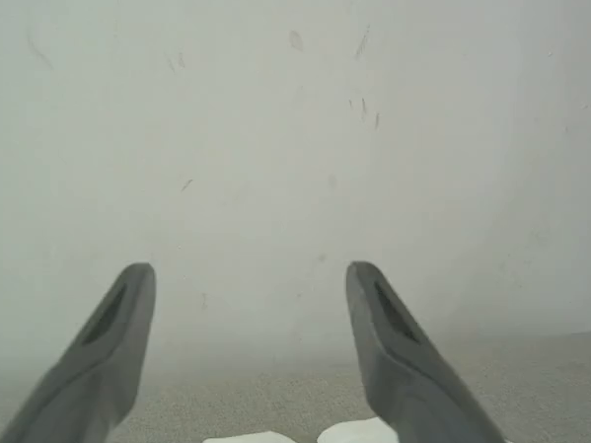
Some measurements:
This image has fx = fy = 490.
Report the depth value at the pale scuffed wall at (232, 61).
15.5 in
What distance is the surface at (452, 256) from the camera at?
23.4 in
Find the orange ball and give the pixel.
no orange ball visible
